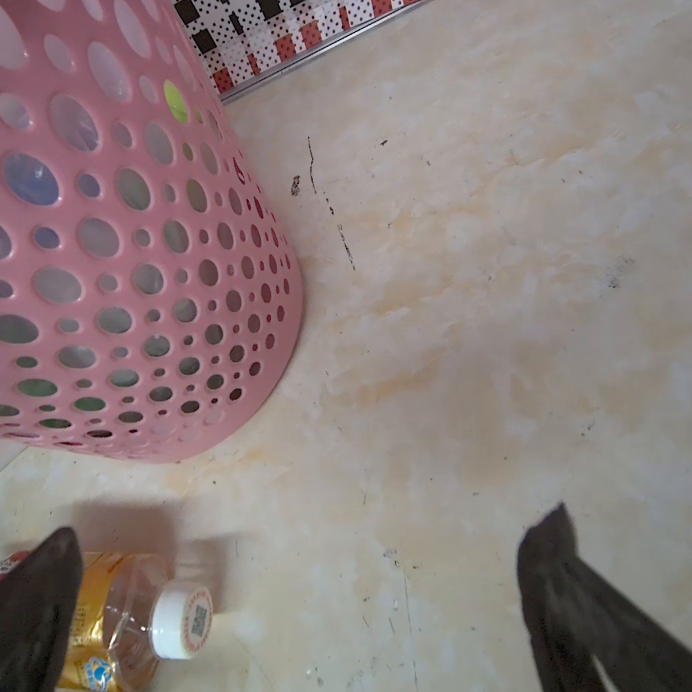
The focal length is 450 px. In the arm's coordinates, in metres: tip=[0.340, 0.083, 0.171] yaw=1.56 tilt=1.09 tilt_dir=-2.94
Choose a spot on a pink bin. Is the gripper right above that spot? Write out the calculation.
Pink bin: pixel (10, 233)
Going straight down, the gripper lands at: (419, 597)
Offset right in the image ~ -0.073 m
Offset up in the image ~ 0.076 m
Image right, in the arm's axes = (cos(yaw), sin(yaw)) = (cos(1.56), sin(1.56)) = (0.011, 1.000)
Image up, in the arm's axes = (-sin(yaw), cos(yaw)) = (-1.000, 0.011)
Move = offset right * image right + offset up * image up = -0.073 * (0.011, 1.000) + 0.076 * (-1.000, 0.011) = (-0.077, -0.072) m
New position = tip + move = (0.340, 0.083) + (-0.077, -0.072) = (0.263, 0.011) m
Length of the move = sqrt((-0.077)**2 + (-0.072)**2) = 0.105 m
Lined up (within 0.02 m)? 0.105 >= 0.02, so no
